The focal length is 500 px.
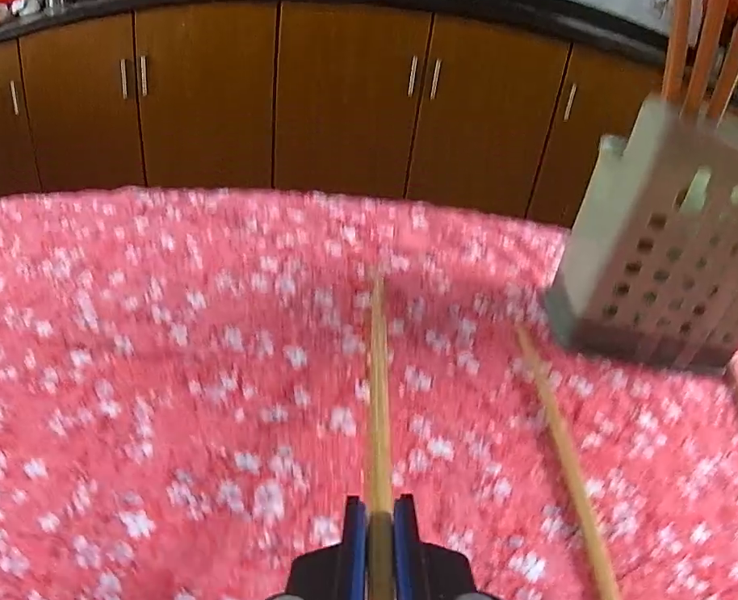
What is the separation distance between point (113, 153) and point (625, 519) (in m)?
1.429

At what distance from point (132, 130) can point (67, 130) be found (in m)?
0.208

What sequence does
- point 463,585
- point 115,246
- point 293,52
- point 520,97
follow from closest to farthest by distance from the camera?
point 463,585 < point 115,246 < point 293,52 < point 520,97

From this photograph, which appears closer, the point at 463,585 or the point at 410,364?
the point at 463,585

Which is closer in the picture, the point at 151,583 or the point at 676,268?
the point at 151,583

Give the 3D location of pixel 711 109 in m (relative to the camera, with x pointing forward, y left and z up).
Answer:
(0.155, -0.135, 0.084)

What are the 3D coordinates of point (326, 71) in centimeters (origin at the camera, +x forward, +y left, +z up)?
(115.2, 10.6, 57.9)

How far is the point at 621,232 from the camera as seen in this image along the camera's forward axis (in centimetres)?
20.2

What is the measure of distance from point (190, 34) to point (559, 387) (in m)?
1.216

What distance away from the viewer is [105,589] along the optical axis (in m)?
0.125

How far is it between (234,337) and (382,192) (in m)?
1.196

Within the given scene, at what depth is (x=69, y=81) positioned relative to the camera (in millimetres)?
1070

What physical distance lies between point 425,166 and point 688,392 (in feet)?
3.835

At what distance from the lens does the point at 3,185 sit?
47.97 inches

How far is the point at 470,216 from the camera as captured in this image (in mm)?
349

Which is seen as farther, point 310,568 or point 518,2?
point 518,2

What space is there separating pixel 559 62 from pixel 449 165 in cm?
42.6

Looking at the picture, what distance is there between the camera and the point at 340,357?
22.4 centimetres

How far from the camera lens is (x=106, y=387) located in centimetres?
19.4

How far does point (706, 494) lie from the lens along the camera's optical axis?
0.587ft

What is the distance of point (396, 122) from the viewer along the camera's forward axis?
1245 mm

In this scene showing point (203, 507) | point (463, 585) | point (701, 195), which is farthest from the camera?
point (701, 195)

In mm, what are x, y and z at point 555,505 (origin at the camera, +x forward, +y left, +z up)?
(171, -73, -78)
